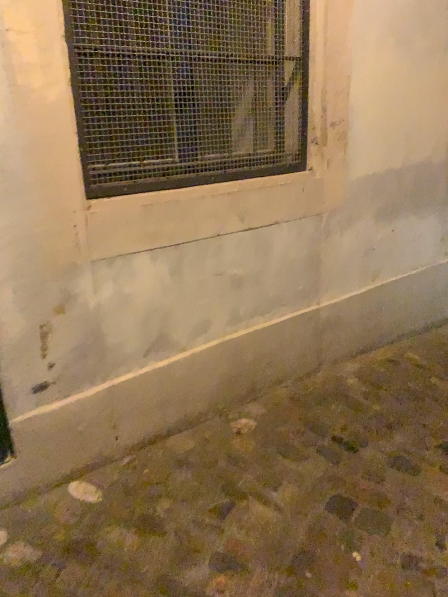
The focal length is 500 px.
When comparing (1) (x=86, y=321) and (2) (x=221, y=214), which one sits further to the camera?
(2) (x=221, y=214)

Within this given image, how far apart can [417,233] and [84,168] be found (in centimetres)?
191

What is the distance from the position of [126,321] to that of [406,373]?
151cm

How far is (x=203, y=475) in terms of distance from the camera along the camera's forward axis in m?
1.76

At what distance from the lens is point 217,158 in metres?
1.93

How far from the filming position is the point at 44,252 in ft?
4.82

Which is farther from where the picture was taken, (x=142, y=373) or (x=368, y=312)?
(x=368, y=312)

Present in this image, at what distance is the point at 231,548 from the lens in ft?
4.86

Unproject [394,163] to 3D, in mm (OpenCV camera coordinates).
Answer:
(851, -640, 2475)

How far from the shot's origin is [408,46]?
2.34m

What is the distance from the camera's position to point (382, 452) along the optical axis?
6.21 feet

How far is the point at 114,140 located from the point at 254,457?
123 centimetres

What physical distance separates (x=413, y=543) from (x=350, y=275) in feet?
4.25

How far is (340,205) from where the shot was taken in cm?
230

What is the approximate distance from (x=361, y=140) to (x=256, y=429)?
138 centimetres

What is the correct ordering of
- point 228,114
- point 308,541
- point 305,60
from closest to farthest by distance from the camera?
1. point 308,541
2. point 228,114
3. point 305,60

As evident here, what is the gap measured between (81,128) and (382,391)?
5.64ft

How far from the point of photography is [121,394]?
5.75 feet

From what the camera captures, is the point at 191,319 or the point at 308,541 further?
the point at 191,319

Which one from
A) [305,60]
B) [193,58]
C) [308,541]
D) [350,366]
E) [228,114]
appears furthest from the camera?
[350,366]

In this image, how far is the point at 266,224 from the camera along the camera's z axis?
202 centimetres

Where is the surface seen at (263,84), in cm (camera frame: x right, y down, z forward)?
(17, -85, 203)

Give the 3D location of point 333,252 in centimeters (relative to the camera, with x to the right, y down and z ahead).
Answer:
(52, -19, 235)
